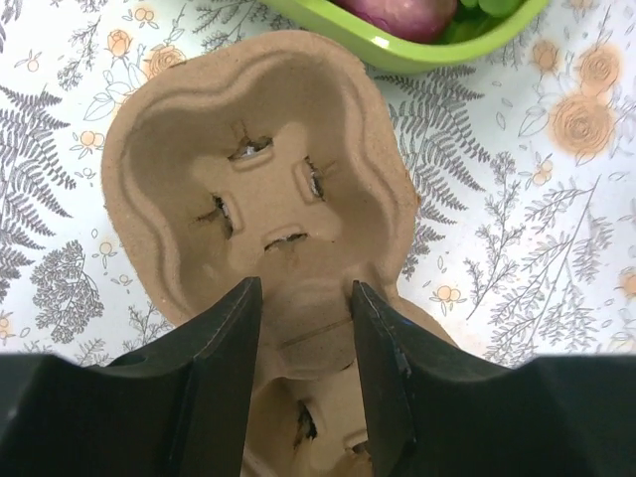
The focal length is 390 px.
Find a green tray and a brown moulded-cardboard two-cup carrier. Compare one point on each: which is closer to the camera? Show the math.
Green tray: pixel (390, 54), depth ≈ 20.0 cm
Brown moulded-cardboard two-cup carrier: pixel (252, 163), depth ≈ 17.6 cm
Depths: 17.6 < 20.0
Answer: brown moulded-cardboard two-cup carrier
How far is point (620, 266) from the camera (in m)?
0.28
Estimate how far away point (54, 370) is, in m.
0.03
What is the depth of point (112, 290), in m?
0.28
